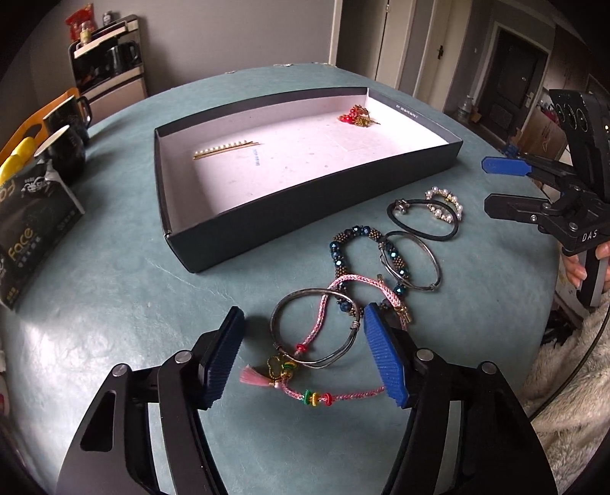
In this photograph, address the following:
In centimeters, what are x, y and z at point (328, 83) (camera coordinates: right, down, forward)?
(5.1, -35.6, 40.1)

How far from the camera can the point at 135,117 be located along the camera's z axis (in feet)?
1.027

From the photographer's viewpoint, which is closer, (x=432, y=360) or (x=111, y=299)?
(x=432, y=360)

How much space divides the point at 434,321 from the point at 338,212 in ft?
0.341

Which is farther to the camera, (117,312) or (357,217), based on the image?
(357,217)

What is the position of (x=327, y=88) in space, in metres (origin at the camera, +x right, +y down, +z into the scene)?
(0.030, -0.215, 0.254)

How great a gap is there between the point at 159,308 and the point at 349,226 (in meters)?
0.141

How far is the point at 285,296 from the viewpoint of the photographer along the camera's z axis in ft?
0.436

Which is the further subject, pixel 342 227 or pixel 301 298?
pixel 342 227

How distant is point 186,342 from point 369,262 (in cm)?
12.4

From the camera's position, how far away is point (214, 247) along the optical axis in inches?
5.11

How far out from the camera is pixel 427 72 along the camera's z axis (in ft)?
6.677

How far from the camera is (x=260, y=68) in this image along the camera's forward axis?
496mm

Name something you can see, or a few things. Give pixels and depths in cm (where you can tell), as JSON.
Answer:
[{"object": "open box", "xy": [267, 225], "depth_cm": 14.1}, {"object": "red-bead chain", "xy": [357, 116]}, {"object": "silver bangle", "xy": [315, 329]}, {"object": "pearl hairpin", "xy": [225, 148], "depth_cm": 21.6}, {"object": "bench", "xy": [114, 289], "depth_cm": 12.6}]

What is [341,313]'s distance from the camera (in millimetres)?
129

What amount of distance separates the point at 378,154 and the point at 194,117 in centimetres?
20.1

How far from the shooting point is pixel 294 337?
0.395 ft

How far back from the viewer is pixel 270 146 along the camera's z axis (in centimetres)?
22.2
